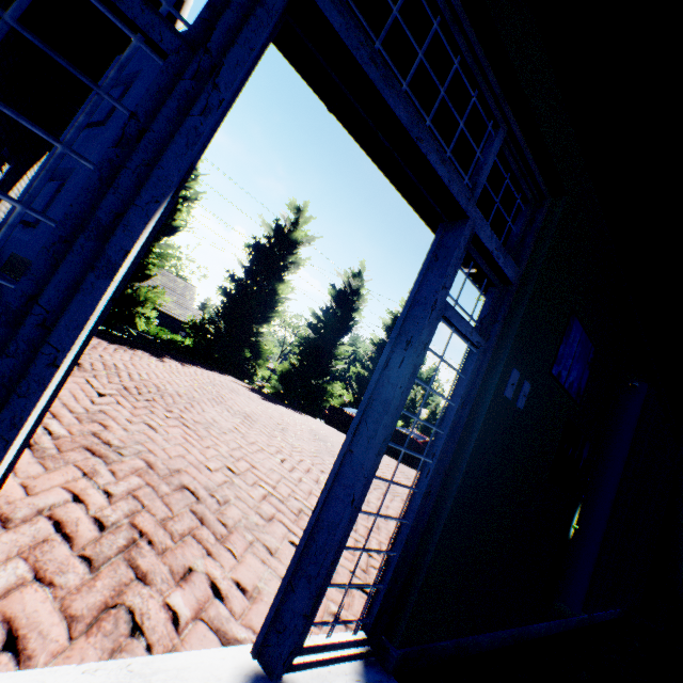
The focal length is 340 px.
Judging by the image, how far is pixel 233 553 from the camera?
2281 millimetres

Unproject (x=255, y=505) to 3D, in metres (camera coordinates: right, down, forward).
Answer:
(-0.79, 1.51, 3.16)

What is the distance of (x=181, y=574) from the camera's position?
1877 mm

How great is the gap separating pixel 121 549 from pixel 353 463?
4.64ft

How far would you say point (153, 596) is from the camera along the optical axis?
165 centimetres

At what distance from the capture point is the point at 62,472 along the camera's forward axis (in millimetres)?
2285

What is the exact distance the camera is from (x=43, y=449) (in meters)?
2.44

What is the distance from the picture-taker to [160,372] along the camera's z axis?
715 centimetres

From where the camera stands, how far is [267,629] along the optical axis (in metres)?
1.44

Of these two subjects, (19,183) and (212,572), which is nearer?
(212,572)

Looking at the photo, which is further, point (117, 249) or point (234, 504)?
point (234, 504)

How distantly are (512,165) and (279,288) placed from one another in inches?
664

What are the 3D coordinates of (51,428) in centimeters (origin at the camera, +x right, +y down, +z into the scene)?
(-238, 71, 280)

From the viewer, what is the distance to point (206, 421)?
529cm

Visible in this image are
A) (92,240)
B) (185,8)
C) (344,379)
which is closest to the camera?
(92,240)

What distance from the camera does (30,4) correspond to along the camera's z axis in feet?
11.8

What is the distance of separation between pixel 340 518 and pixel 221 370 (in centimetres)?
1541

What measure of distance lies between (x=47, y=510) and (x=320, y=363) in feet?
60.4

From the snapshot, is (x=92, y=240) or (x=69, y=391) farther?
(x=69, y=391)

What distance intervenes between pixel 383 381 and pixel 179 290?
40846 millimetres

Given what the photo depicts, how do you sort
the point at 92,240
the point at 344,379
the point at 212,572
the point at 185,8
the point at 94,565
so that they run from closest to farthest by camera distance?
the point at 92,240 < the point at 94,565 < the point at 212,572 < the point at 185,8 < the point at 344,379

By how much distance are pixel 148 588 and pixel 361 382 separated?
22186 millimetres

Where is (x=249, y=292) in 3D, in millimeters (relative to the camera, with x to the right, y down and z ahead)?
(-4663, -2453, 17250)
